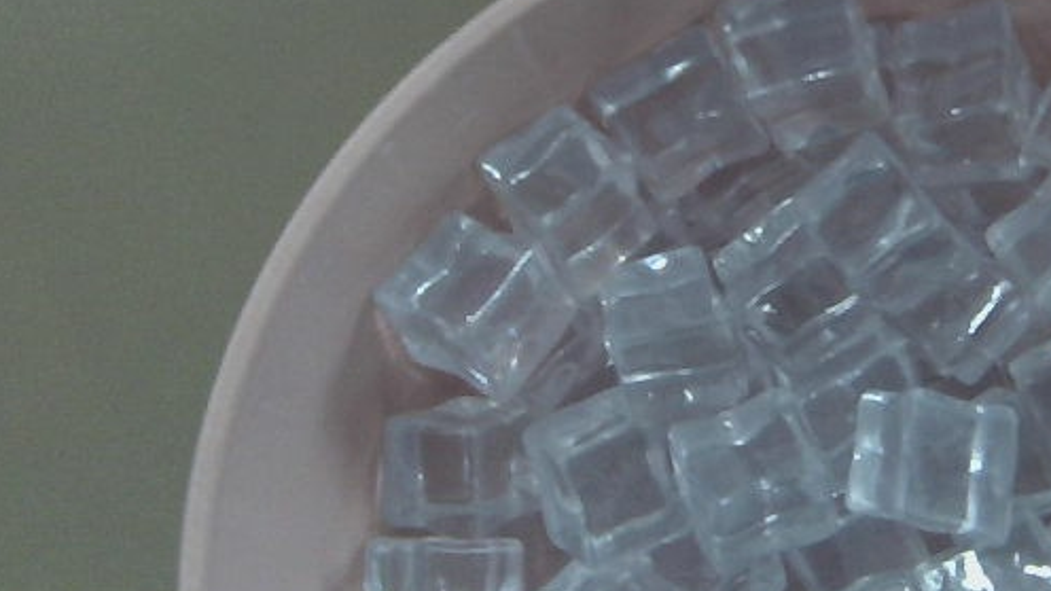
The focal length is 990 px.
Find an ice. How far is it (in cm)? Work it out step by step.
Pixel: (935, 456)
Edges: (854, 446), (1014, 478)
Span in pixels = sqrt((1014 - 854)^2 + (478 - 446)^2) = 163 px
True span: about 2.7 cm
Depth = focal length * true span / span in pixels = 990 * 2.7 / 163 = 16.4 cm
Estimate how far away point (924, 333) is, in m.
0.176
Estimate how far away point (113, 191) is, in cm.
23.2
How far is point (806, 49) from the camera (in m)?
0.165
